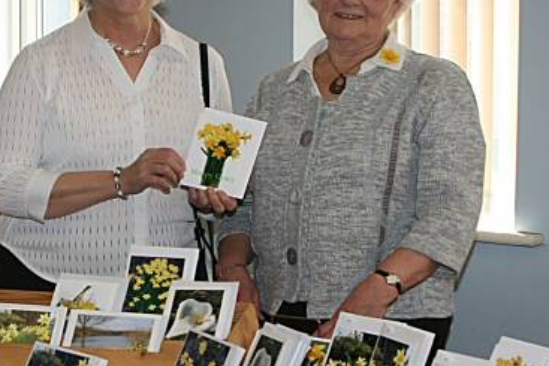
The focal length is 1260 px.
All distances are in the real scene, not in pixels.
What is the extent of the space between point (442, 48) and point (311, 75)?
146 cm

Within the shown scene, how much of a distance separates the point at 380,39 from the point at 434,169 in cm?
32

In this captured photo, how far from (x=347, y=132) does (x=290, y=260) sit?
276 millimetres

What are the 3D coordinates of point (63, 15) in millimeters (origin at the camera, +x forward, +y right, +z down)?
(5685, -955, -759)

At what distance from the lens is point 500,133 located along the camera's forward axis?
3.76 m

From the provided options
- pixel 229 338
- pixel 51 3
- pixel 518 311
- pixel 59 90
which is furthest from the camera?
pixel 51 3

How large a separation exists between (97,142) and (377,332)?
0.87 meters

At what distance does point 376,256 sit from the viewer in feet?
7.88

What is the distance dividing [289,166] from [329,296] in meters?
0.27

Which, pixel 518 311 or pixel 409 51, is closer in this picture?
pixel 409 51

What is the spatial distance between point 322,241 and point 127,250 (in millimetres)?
438

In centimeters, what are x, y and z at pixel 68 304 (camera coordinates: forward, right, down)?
(227, -37, 22)

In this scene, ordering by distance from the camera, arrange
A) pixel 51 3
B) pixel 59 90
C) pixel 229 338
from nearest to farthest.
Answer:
pixel 229 338
pixel 59 90
pixel 51 3

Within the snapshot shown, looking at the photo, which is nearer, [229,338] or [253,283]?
[229,338]

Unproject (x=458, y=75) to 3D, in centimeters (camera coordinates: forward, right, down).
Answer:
(244, 35, -21)

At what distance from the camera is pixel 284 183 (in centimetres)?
248

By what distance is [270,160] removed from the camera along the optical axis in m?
2.51

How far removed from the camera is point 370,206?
238cm

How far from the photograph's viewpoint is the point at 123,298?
2265mm

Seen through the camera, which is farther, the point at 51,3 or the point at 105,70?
the point at 51,3

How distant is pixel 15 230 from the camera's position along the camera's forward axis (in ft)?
8.64

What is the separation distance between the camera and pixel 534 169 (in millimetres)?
3518

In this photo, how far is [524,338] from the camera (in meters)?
3.58
